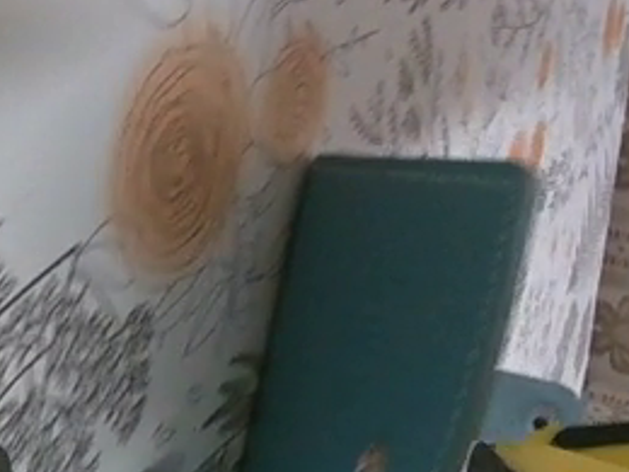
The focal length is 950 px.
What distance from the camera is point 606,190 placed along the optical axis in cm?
67.5

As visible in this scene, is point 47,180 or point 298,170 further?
point 298,170

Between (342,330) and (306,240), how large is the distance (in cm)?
2.0

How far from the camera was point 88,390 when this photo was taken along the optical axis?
145 millimetres

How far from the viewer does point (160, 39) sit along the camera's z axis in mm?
142

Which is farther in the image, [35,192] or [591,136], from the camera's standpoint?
[591,136]

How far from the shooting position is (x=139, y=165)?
0.474 ft

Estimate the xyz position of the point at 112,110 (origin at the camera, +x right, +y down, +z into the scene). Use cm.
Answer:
(-3.0, -1.8, 13.5)

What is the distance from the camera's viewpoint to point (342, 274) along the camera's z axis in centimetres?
18.8

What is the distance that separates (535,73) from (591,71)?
14.5 centimetres

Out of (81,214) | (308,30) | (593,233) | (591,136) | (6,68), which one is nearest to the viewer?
(6,68)

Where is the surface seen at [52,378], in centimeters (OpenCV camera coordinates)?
(-3.8, 2.1, 13.6)

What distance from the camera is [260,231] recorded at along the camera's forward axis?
18.8 centimetres

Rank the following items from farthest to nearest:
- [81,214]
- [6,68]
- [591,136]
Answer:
1. [591,136]
2. [81,214]
3. [6,68]

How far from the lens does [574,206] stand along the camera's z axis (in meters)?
0.561

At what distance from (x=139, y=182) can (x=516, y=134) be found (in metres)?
0.264

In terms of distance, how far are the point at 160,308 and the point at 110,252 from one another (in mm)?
20

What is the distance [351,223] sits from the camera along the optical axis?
0.188 m

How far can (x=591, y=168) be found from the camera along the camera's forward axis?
0.594 meters

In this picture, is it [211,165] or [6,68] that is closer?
[6,68]

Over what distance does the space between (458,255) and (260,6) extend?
0.057 meters

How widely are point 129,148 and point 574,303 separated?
0.533 meters

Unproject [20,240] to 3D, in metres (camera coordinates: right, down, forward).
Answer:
(-0.039, 0.001, 0.123)
